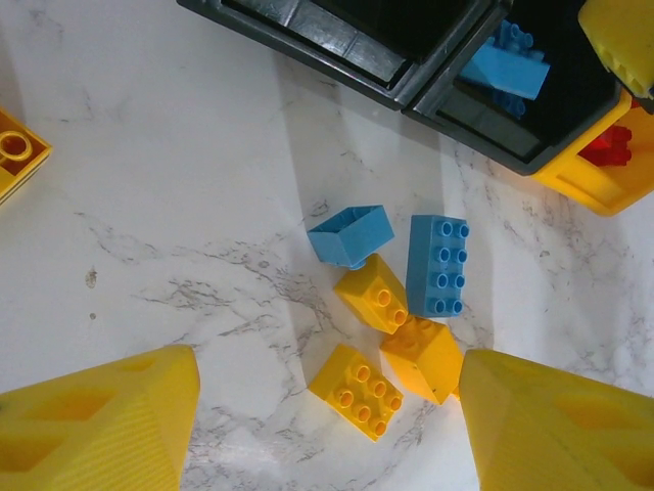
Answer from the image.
Question: How far must the end effector travel sideways and vertically to aim directly at the yellow lego at <348, 383>?
Answer: right 1.0 cm; down 9.9 cm

Question: Am I to the right of the studded yellow brick at <423, 353>, meaning I should slide left?
Answer: no

Question: Does the yellow container at <607, 189> sit on the left-hand side of the gripper in this picture?
Answer: no

Question: left or right to line up w/ the blue lego at <436, 246>?
Answer: right

Question: How much approach distance remains between the fingertips and the yellow lego at <348, 383>?
Answer: 8.3 cm

Question: How far ahead of the fingertips is the blue lego at <436, 246>, measured along the gripper's pointing direction?
Answer: 14.6 cm

